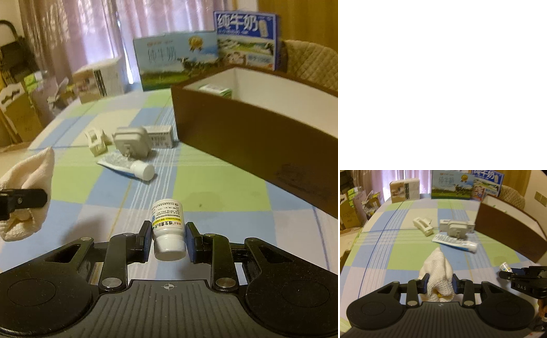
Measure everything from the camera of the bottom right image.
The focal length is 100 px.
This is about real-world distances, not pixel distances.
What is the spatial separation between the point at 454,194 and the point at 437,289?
2.014 feet

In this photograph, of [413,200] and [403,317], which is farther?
[413,200]

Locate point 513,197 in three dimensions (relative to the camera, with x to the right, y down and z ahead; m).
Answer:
(0.666, -0.501, 0.591)

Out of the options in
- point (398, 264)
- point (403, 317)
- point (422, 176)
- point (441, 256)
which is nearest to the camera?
point (403, 317)

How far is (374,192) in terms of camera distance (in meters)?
1.072

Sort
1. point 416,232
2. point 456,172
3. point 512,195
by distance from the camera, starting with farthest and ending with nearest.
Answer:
point 512,195 > point 456,172 > point 416,232

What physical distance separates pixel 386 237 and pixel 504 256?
1.390 ft

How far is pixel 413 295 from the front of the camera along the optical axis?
70 millimetres

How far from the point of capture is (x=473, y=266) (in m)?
0.252

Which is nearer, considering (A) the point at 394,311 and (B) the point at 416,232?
(A) the point at 394,311

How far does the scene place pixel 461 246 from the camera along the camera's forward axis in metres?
0.276

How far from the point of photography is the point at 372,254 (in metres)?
0.249

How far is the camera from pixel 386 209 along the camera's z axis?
0.441m

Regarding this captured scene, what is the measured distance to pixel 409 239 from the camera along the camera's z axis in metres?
0.303

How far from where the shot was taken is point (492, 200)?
425 millimetres

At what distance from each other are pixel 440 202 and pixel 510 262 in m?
0.484

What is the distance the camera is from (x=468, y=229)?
13.15 inches

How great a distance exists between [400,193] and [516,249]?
25.98 inches

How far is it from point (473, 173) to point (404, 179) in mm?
474

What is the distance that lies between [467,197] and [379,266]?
65.4 cm

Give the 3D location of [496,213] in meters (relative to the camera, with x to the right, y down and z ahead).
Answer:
(0.188, -0.129, 0.267)

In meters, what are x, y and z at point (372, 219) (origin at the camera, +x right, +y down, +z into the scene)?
(-0.344, -0.162, 0.375)
